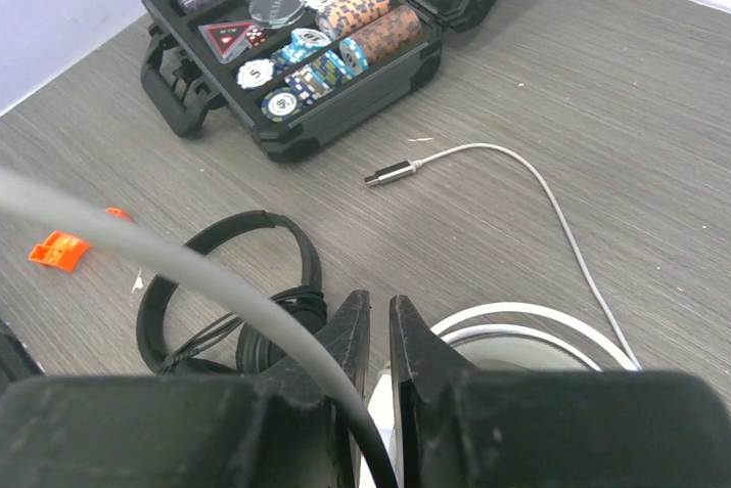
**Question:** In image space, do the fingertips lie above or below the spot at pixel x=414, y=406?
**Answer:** above

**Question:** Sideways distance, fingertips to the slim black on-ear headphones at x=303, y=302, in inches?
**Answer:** left 2.2 inches

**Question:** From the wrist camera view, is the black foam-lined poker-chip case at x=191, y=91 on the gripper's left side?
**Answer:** yes

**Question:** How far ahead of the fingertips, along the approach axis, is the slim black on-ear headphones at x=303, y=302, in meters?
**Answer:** 0.095 meters

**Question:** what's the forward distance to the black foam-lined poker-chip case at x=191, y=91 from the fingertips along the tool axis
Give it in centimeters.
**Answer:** 34.9 centimeters

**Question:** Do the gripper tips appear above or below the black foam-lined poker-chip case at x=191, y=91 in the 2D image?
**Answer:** below

